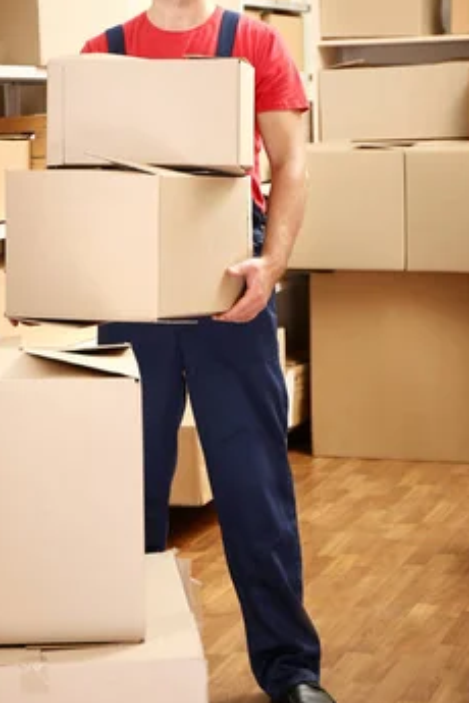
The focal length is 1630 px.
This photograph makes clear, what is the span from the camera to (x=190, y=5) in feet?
9.07

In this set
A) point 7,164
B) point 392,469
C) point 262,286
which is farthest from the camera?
point 392,469

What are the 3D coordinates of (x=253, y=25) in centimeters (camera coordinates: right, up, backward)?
(3, 57, -280)

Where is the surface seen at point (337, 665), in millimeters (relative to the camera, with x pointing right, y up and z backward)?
(206, -630, -3324)

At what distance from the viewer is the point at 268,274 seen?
8.90 feet

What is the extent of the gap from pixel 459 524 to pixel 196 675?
2.34m

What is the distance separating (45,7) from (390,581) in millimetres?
1561

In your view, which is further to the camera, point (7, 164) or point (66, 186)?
point (7, 164)

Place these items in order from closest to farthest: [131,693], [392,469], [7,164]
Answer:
[131,693]
[7,164]
[392,469]

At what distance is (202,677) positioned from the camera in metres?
2.15

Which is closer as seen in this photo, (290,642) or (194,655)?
(194,655)

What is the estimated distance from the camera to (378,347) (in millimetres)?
5145

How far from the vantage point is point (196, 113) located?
2.39 m

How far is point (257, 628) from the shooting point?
9.86ft

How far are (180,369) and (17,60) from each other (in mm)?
1080

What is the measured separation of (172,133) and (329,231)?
2620 mm

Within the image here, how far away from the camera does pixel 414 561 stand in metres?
4.07

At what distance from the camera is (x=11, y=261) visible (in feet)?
7.97

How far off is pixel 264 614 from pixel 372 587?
909mm

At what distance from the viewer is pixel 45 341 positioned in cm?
241

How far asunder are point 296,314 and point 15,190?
3386 mm

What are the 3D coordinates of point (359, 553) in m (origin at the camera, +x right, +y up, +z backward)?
(0.31, -0.51, -4.14)

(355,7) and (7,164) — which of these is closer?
(7,164)
